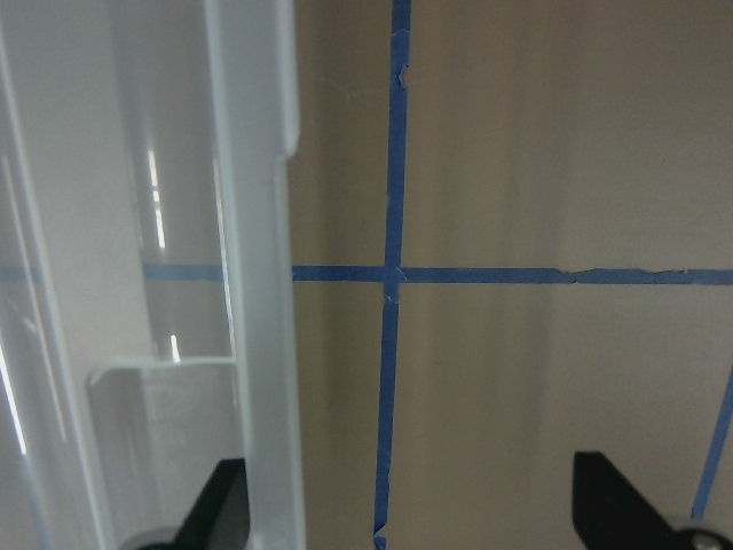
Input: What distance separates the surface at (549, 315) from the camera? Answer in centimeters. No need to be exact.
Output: 34 centimeters
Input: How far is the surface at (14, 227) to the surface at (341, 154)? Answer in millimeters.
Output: 195 millimeters
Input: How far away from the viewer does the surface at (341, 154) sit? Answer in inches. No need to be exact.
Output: 12 inches
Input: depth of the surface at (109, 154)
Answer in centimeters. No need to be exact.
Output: 30 centimeters
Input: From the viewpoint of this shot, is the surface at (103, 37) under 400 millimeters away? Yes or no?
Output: yes
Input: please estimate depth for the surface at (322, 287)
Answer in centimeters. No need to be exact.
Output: 33 centimeters
